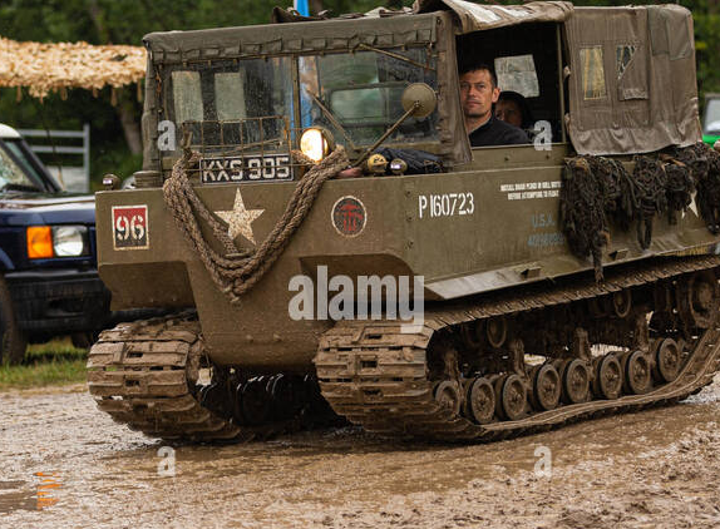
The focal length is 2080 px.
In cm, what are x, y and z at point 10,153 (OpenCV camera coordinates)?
(-320, -101, 1915)

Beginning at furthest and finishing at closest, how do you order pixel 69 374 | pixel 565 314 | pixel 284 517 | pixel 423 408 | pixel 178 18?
pixel 178 18 > pixel 69 374 > pixel 565 314 > pixel 423 408 > pixel 284 517

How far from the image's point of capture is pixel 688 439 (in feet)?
38.3

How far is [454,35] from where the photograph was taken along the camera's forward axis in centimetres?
1199

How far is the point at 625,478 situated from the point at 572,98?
3469mm

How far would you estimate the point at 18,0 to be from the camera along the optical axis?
130 ft

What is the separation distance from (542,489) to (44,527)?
240cm

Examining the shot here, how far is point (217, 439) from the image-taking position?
12.5 meters

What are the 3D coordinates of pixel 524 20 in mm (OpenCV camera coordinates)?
(998, -1474, 12691)

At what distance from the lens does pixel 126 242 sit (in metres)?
12.2

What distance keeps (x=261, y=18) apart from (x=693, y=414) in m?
27.5

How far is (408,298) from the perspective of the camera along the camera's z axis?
1145 centimetres

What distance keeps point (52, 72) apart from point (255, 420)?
11.4 m

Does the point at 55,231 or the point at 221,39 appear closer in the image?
the point at 221,39

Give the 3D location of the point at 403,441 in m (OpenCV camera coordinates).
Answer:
(0.25, 1.03, 12.01)

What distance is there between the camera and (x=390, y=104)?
12031 millimetres

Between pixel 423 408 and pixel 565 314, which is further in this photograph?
pixel 565 314

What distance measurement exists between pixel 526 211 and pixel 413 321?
53.9 inches

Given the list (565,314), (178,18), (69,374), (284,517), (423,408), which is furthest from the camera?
(178,18)

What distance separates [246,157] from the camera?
12055 millimetres

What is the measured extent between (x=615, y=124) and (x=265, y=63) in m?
2.54

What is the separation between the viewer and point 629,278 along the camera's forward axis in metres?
13.6
